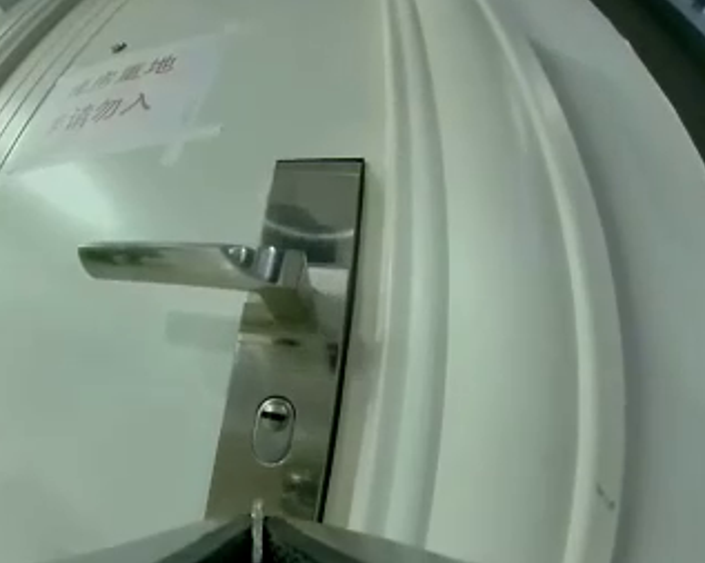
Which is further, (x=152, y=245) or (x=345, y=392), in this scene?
(x=345, y=392)

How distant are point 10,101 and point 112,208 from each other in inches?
21.13

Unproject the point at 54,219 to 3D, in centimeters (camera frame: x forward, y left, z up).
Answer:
(26.5, 29.6, 8.2)

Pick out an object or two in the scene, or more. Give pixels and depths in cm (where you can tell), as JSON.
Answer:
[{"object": "keyhole", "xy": [272, 428], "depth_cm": 17.5}, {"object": "lock plate", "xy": [296, 314], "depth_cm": 19.7}, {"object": "key", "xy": [259, 519]}]

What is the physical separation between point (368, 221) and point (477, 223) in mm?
76

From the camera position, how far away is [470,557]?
123 mm

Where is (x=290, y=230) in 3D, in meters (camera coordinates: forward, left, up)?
(0.242, 0.043, 0.037)

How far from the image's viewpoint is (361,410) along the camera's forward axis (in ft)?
0.603

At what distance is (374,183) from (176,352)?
0.627 ft

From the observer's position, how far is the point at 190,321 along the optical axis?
0.214 metres

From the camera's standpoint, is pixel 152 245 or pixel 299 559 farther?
pixel 152 245

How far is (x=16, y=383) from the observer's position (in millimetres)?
185

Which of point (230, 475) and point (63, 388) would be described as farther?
point (63, 388)

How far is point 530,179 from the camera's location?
0.207 m

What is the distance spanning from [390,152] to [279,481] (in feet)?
0.818

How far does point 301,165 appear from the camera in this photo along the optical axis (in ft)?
0.894

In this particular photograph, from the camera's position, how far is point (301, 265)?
16.7cm

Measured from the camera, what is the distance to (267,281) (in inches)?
6.27
